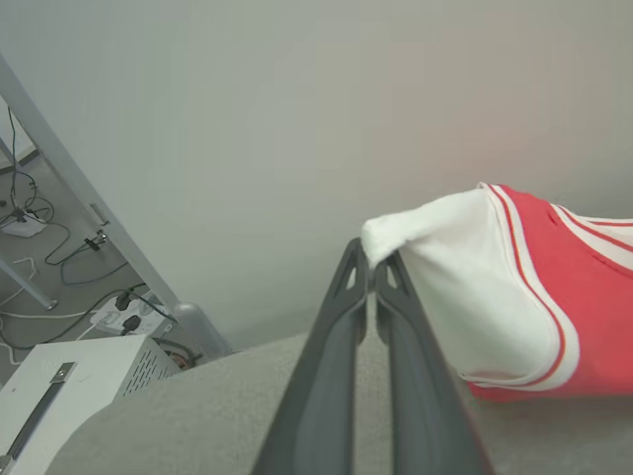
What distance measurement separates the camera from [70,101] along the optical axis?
367 mm

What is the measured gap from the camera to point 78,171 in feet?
1.366

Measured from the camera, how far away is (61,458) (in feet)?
1.023

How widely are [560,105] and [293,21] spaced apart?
0.365 m

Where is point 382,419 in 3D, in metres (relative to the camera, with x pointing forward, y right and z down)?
(0.240, 0.050, 0.137)

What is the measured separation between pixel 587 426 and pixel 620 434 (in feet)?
0.066

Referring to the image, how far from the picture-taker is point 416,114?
39.1cm

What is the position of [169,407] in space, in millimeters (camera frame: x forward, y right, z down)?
(312, -133, 155)

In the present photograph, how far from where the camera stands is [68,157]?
15.93 inches

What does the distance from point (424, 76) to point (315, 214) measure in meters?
0.234

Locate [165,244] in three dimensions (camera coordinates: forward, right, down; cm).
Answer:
(49.0, -21.5, 0.9)

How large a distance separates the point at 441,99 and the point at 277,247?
31.1 cm

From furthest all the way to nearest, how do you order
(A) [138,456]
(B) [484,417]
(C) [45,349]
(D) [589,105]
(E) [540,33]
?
(C) [45,349]
(D) [589,105]
(E) [540,33]
(A) [138,456]
(B) [484,417]

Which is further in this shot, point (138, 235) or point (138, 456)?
point (138, 235)

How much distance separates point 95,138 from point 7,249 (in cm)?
147.9

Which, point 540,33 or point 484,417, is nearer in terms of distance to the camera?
point 484,417

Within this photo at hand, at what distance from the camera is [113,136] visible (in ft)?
1.288

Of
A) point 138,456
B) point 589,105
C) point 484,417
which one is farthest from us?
point 589,105

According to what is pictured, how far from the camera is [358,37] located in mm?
338

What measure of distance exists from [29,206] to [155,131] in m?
1.767

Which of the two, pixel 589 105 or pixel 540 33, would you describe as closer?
pixel 540 33

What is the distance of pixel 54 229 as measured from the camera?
1.491m

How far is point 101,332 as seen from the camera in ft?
2.967
